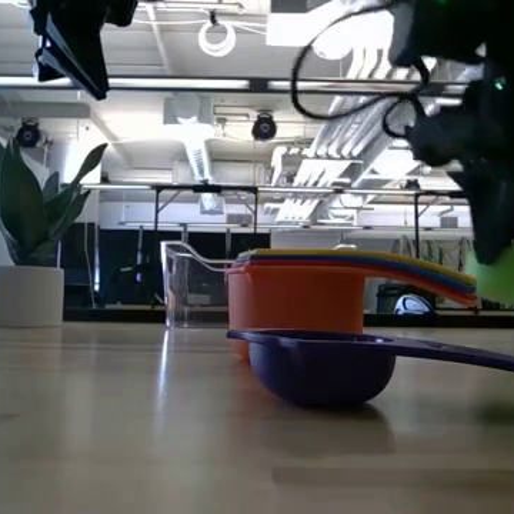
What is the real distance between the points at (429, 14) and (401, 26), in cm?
2.7
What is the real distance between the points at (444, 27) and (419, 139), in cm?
9.0
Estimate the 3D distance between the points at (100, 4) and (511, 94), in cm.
36.9
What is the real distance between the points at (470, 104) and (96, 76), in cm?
34.2
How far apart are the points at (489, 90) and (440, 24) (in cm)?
6.5
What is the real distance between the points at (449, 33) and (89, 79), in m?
0.33
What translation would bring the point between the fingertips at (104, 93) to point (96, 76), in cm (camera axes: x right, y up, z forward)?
-0.5, 1.2, -1.3
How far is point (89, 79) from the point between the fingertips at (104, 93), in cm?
1.9
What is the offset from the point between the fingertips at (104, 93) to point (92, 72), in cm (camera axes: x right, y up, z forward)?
-0.8, 1.5, -1.6
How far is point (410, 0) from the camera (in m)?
0.36
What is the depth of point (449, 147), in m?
0.32
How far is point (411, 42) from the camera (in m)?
0.36
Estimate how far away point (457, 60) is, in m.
0.38
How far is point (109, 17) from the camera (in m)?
0.52
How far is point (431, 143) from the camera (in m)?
0.33
